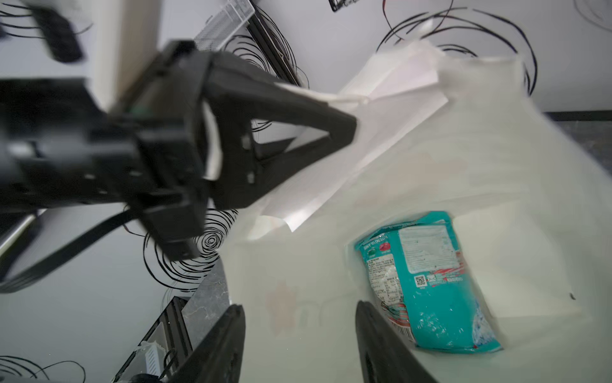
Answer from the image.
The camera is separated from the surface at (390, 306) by 27 centimeters.
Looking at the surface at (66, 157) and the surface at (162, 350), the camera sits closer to the surface at (66, 157).
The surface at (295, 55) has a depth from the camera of 67 centimeters.
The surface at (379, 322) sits 8 centimeters from the camera.
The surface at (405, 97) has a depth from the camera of 11 centimeters.
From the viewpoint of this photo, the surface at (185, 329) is 55 centimeters away.
